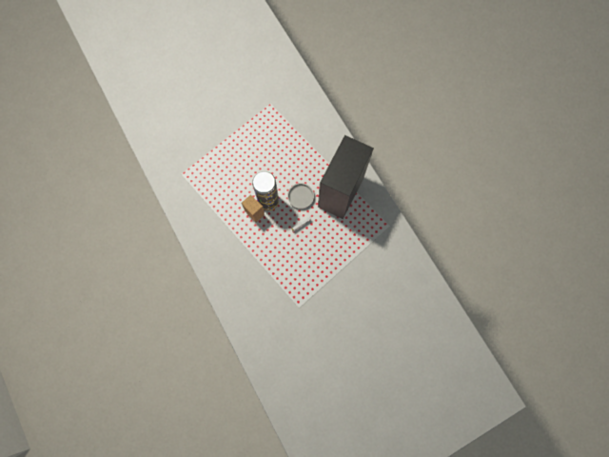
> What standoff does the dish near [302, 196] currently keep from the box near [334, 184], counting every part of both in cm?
1.6
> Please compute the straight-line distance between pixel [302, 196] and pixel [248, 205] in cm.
14.6
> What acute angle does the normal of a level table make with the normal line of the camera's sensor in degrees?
15
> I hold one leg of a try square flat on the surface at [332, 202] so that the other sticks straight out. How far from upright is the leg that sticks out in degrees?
90
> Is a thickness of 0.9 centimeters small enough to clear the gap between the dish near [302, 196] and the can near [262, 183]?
yes
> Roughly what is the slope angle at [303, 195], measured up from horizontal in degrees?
0
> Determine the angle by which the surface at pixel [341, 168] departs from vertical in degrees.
90
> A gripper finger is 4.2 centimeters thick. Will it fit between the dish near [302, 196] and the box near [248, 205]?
yes
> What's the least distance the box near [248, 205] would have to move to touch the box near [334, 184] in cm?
13.0
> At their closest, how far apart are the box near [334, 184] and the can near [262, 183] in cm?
9.5
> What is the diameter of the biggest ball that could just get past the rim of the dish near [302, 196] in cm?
6.0
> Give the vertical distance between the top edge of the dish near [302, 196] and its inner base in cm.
1.0
